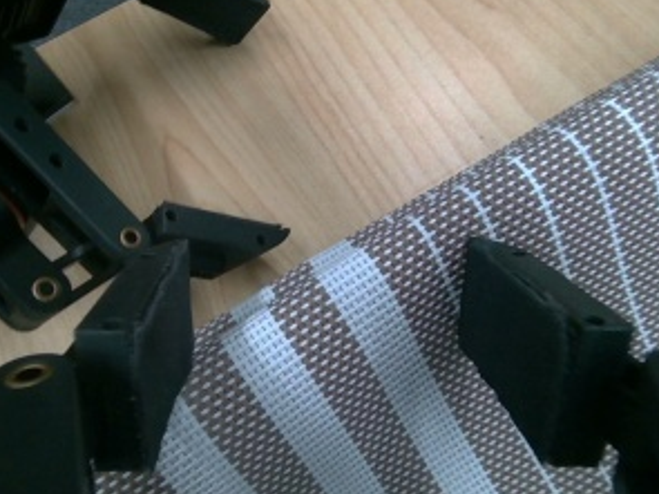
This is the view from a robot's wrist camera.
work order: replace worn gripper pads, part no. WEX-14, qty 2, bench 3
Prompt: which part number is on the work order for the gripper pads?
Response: WEX-14

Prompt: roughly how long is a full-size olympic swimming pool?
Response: it's 50 metres long.

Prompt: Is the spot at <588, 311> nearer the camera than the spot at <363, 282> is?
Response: Yes.

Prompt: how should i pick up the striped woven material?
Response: pinch it gently by an edge

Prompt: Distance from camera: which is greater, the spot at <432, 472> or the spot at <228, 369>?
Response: The spot at <432, 472> is further away.

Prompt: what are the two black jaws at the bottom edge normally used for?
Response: they're used for gripping and holding things.

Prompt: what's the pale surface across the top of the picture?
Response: it's a flat surface with a light wood grain.

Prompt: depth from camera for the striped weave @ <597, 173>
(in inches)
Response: 4.9 in.

